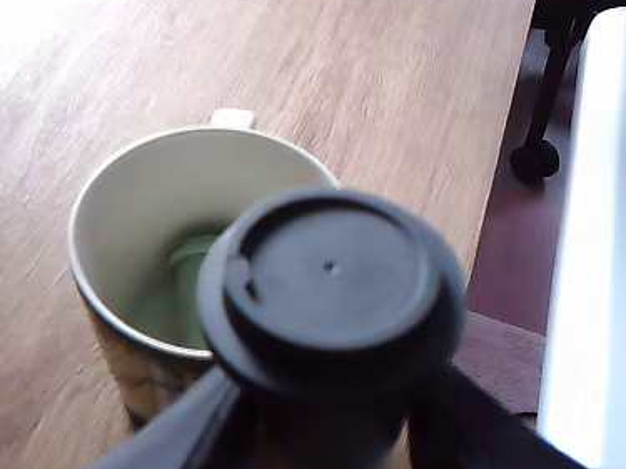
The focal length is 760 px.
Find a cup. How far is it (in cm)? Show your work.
Pixel: (177, 186)
Edge pixels: (100, 342), (251, 128)
Apparent size = √((251 - 100)² + (342 - 128)²) = 262 px
Physical size ≈ 8.0 cm
Depth = focal length · physical size / apparent size = 760 · 8.0 / 262 = 23.2 cm
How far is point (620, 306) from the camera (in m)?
0.307
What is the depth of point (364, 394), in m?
0.090
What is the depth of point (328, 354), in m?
0.089
